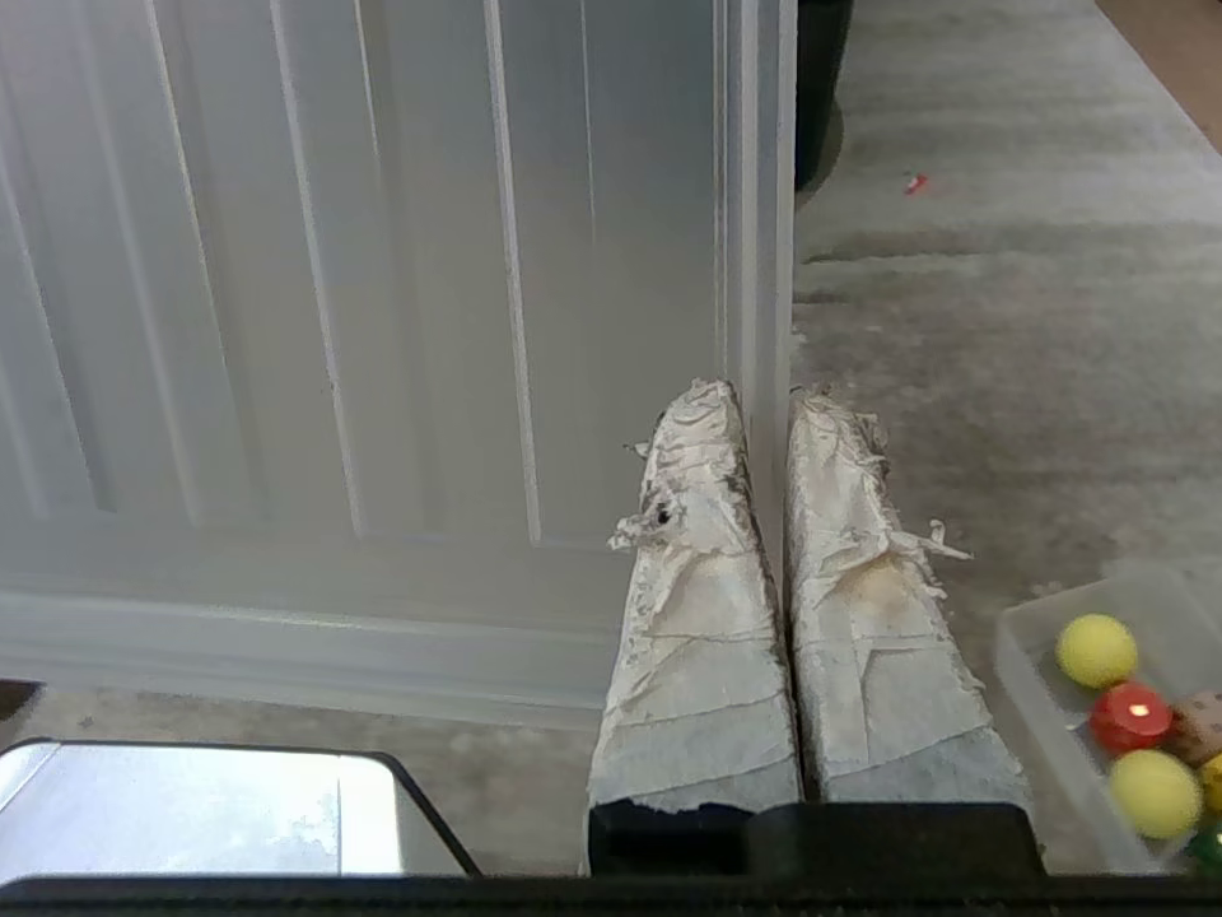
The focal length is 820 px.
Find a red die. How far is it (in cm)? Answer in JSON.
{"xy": [1130, 715], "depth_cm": 68.2}
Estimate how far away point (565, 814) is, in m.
0.702
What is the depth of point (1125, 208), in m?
1.256
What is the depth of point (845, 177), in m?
1.345
